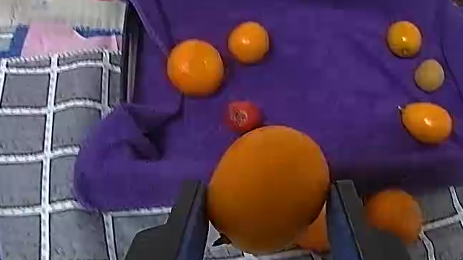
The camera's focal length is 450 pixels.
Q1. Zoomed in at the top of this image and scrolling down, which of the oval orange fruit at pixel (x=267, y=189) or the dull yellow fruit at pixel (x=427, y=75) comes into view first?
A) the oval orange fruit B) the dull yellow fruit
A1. B

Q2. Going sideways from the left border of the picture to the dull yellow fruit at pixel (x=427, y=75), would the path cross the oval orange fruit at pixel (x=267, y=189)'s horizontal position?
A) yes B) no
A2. A

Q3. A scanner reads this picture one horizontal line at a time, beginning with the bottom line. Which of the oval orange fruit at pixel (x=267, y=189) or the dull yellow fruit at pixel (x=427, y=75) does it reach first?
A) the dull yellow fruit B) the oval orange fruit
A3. B

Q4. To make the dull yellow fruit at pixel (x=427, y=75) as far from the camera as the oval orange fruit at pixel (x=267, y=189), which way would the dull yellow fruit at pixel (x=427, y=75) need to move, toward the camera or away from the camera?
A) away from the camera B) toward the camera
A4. B

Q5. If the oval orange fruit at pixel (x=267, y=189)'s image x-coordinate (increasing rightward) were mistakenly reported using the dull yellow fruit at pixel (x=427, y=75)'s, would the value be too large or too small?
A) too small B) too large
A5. B

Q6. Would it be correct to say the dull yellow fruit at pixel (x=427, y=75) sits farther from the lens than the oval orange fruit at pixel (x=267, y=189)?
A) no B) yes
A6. B

